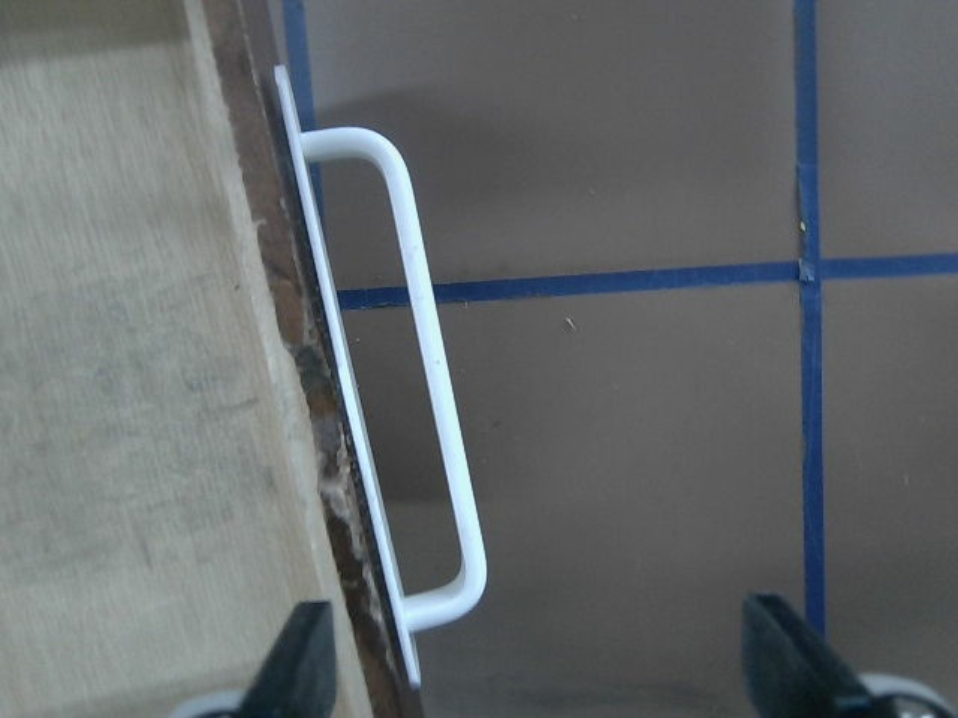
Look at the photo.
Relative to my gripper, is the white bar handle on the left or the right?
Answer:
Left.
remaining fingertip advance to the white bar handle?
Answer:
0.072 meters.
